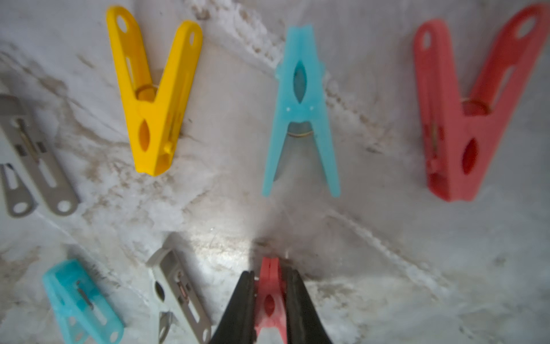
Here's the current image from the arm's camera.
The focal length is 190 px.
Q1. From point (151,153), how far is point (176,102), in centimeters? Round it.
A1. 2 cm

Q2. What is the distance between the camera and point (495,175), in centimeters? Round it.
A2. 7 cm

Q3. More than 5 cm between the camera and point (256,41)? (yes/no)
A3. yes

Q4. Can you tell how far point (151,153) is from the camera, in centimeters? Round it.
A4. 8 cm

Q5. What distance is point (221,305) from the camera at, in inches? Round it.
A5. 4 in

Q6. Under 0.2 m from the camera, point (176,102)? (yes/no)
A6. yes

